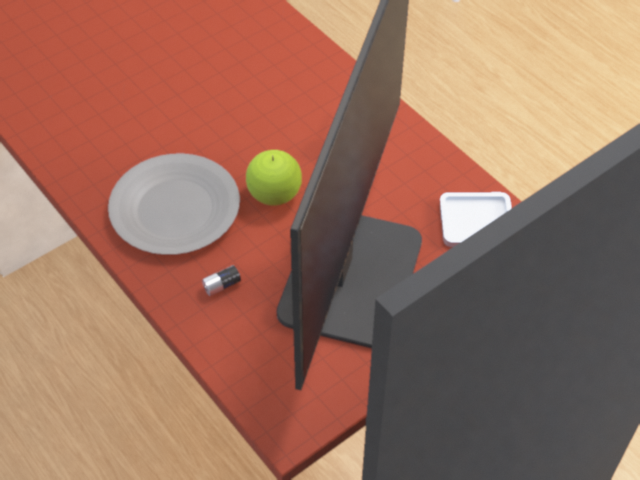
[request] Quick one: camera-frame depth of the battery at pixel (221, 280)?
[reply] 4.9 feet.
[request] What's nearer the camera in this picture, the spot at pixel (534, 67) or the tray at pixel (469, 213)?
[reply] The tray at pixel (469, 213).
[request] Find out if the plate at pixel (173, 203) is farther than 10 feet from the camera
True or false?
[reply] False.
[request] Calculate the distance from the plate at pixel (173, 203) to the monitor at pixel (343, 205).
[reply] 1.3 feet.
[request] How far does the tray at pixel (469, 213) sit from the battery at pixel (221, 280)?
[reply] 1.3 feet.
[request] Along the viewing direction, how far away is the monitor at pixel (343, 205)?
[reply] 4.2 feet.
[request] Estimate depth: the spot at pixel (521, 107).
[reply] 9.2 feet.
